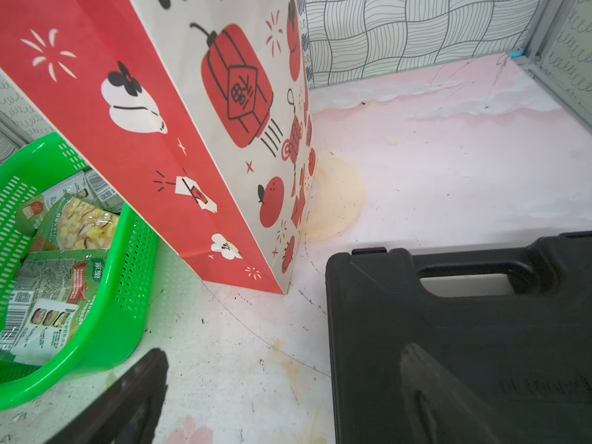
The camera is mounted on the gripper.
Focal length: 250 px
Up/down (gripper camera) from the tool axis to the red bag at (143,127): Up
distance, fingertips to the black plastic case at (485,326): 14.9 centimetres
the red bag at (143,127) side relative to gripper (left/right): Left
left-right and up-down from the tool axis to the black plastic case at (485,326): 13.2 centimetres right, 4.4 centimetres down
